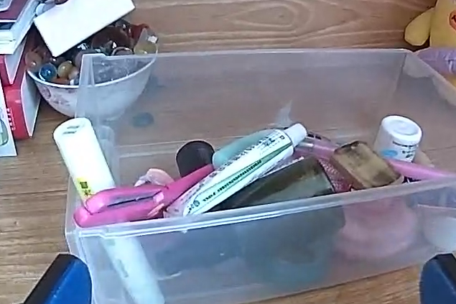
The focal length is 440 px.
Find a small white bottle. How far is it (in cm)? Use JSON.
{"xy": [398, 136], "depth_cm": 28.0}
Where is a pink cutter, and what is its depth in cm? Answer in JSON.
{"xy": [118, 205], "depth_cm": 16.2}
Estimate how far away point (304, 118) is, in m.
0.357
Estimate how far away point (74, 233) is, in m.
0.154
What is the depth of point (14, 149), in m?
0.303
